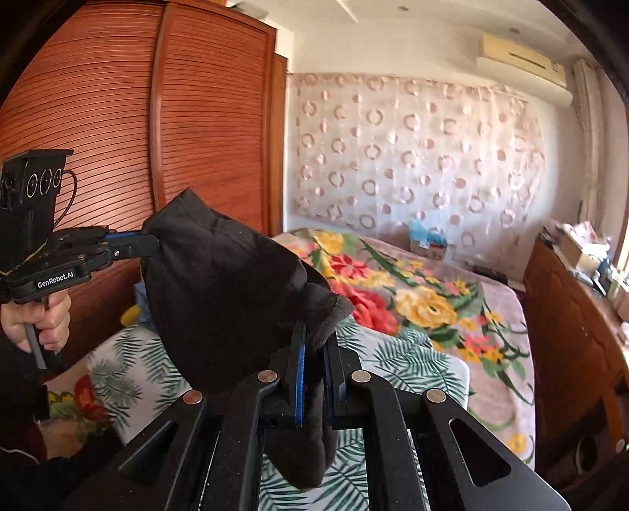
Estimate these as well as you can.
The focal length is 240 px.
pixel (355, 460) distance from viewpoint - 0.249 metres
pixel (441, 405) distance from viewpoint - 0.059 metres
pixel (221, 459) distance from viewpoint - 0.042 metres
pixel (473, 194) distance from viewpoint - 1.551 metres
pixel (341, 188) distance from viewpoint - 2.091 metres
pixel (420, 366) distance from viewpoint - 0.396 metres
